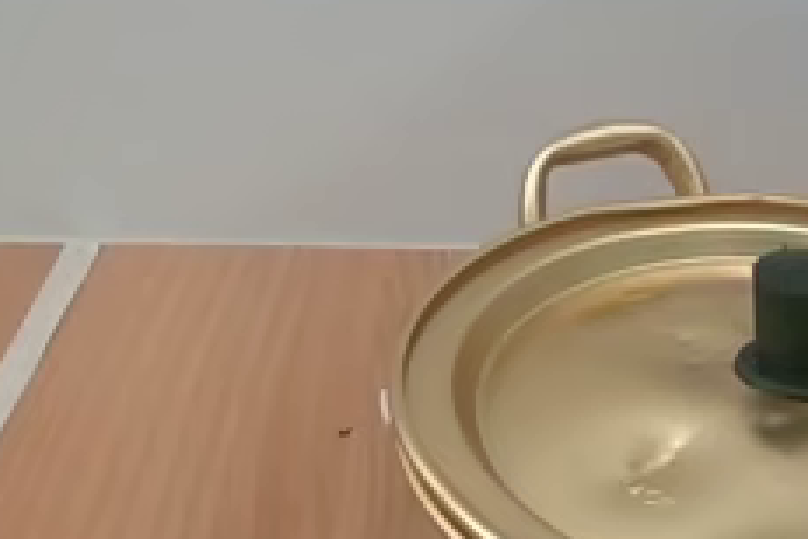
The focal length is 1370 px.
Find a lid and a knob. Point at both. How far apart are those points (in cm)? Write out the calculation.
Lid: at (620, 432), depth ≈ 27.7 cm
Knob: at (806, 323), depth ≈ 27.7 cm
Difference across the image ≈ 4.3 cm
Depth difference = 27.7 - 27.7 = 0.0 cm
Total distance = sqrt(difference across the image^2 + depth difference^2) = sqrt(4.3^2 + 0.0^2) = 4.3 cm
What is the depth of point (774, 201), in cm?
36.3
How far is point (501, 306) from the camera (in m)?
0.320
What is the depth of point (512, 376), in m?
0.301
